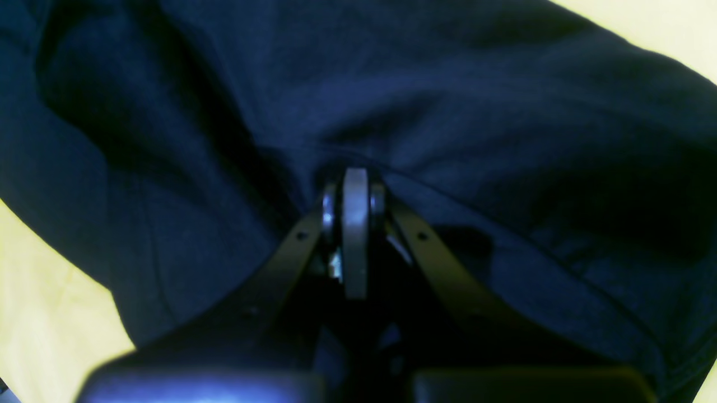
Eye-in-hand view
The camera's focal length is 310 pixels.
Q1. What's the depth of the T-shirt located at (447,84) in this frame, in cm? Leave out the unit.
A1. 12.0

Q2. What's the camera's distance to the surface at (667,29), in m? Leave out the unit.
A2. 0.125

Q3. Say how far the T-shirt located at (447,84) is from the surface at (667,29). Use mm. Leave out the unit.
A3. 97

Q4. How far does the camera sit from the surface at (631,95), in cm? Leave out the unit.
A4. 12.5

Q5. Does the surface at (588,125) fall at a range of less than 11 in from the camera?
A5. yes

